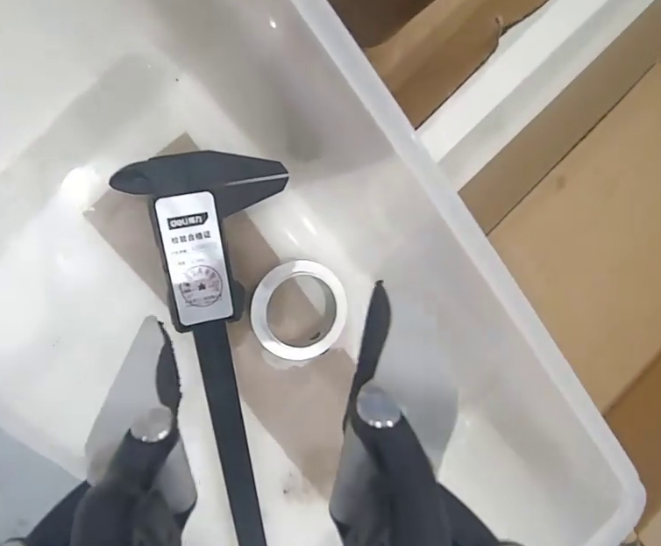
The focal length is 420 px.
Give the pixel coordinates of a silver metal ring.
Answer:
(297, 309)

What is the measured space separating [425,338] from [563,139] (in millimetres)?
142

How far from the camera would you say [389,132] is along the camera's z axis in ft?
0.402

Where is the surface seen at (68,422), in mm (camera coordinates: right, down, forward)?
(-126, 71, 179)

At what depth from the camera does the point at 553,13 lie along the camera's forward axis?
25.7 centimetres

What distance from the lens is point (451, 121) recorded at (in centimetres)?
24.1

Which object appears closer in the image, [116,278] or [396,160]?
[396,160]

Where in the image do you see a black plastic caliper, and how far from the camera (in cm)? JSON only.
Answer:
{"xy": [197, 266], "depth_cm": 17.7}

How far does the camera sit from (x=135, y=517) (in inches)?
2.41

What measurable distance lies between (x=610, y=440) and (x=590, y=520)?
44 mm

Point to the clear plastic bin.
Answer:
[408,134]

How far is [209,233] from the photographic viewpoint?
0.581 feet

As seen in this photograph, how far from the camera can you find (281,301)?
212 millimetres

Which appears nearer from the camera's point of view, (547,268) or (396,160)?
(396,160)

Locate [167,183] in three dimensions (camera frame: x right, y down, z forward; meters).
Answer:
(-0.066, -0.037, 0.168)

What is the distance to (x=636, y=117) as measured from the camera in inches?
11.23

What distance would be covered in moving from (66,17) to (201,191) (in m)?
0.091

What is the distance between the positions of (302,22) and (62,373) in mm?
173

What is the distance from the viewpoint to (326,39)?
112 millimetres

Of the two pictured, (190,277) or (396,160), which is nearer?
(396,160)
